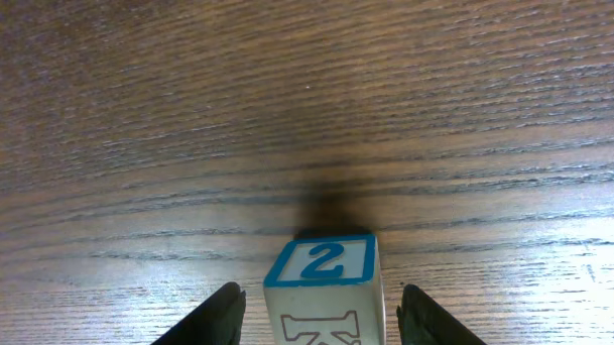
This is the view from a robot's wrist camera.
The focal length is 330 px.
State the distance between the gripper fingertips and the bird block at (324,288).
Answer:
Looks like 1.4 cm.
